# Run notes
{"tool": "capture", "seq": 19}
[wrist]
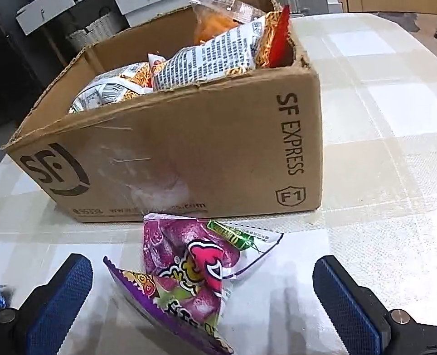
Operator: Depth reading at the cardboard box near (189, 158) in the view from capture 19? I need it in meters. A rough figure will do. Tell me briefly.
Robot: 0.16 metres from the camera.
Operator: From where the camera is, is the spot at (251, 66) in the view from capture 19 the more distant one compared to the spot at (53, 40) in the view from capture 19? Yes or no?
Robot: no
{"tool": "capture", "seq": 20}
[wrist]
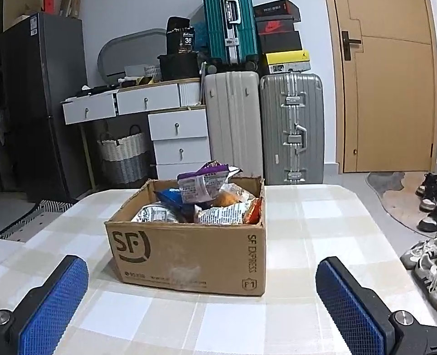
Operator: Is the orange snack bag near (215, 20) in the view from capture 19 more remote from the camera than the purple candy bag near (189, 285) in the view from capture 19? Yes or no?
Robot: yes
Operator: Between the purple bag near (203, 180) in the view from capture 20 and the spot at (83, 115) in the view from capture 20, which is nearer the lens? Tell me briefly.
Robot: The purple bag near (203, 180) in the view from capture 20 is nearer the lens.
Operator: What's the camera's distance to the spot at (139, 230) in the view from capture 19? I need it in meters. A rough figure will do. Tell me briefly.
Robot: About 0.22 metres.
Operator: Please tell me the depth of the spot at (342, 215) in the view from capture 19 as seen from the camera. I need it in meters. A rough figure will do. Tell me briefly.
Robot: The spot at (342, 215) in the view from capture 19 sits about 0.18 metres away.
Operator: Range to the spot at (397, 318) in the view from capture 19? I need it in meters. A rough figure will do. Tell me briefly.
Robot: Depth: 0.06 metres.
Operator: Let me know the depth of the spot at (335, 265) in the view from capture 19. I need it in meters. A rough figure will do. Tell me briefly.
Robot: Roughly 0.10 metres from the viewpoint.
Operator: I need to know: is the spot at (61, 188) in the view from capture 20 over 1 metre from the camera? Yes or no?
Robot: yes
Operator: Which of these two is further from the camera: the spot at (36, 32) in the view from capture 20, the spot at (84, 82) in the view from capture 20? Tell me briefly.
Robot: I think the spot at (84, 82) in the view from capture 20.
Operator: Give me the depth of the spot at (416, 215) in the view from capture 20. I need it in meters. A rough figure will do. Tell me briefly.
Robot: Roughly 1.43 metres from the viewpoint.
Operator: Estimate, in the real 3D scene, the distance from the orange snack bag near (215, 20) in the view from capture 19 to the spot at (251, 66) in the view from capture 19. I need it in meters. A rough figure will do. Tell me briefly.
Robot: Estimated: 0.06 metres.
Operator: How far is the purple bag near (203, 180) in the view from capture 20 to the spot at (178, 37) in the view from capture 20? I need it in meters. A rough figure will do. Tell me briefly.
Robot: Looks like 1.60 metres.
